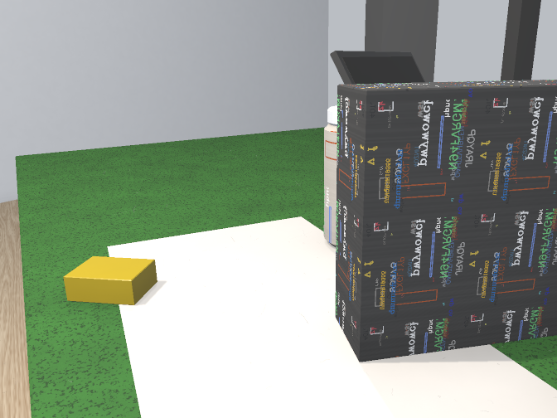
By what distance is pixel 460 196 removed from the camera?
0.921 ft

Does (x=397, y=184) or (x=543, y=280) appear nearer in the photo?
(x=397, y=184)

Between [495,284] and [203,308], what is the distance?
0.213 meters

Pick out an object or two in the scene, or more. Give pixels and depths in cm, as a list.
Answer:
- block (111, 280): 38.4 cm
- box (481, 205): 28.5 cm

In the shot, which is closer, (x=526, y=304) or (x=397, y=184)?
(x=397, y=184)

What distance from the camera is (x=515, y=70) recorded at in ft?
4.428

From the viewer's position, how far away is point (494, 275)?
301 millimetres

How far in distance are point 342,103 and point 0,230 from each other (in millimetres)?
2723

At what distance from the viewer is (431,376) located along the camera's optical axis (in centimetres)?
28.8

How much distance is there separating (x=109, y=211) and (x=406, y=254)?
17.84 inches

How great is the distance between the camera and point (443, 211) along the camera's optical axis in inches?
11.09

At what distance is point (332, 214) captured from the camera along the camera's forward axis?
18.64 inches

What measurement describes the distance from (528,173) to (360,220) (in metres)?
0.106

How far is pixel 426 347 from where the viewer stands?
0.308 meters

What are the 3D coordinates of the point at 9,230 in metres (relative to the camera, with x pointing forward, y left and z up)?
(2.590, 1.394, -0.110)

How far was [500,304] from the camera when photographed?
0.308 meters

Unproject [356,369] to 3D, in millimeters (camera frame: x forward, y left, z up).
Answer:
(298, -49, -99)
